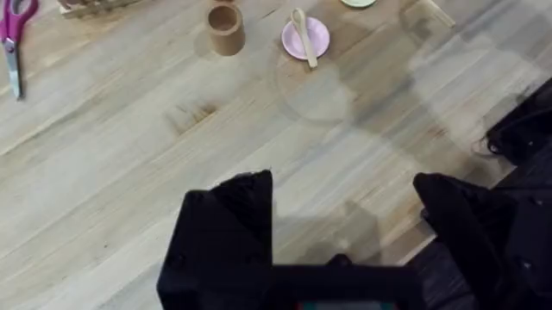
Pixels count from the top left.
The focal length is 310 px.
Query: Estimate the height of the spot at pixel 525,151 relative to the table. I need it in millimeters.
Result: About 21 mm.
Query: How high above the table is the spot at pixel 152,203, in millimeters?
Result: About 0 mm.
